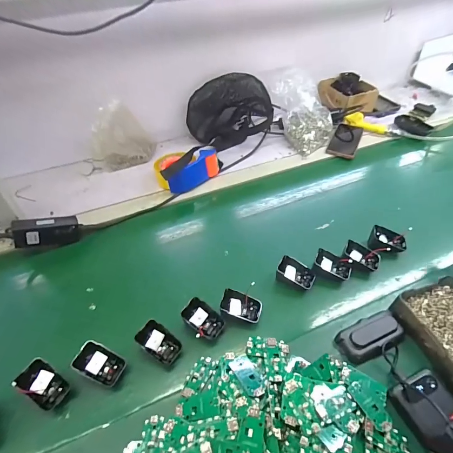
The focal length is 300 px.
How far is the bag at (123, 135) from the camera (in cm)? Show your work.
Opposite edges: (116, 99), (116, 170)
Physical size ≈ 18.6 cm
Size in the image = 170 - 99 = 71 px
Distance from the camera = focal length * physical size / size in the image = 300 * 18.6 / 71 = 78.6 cm
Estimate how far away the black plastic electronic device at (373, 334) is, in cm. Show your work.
Opposite edges: (341, 353), (399, 322)
Physical size ≈ 10.3 cm
Size in the image = sqrt((399 - 341)^2 + (353 - 322)^2) = 66 px
Distance from the camera = focal length * physical size / size in the image = 300 * 10.3 / 66 = 46.8 cm
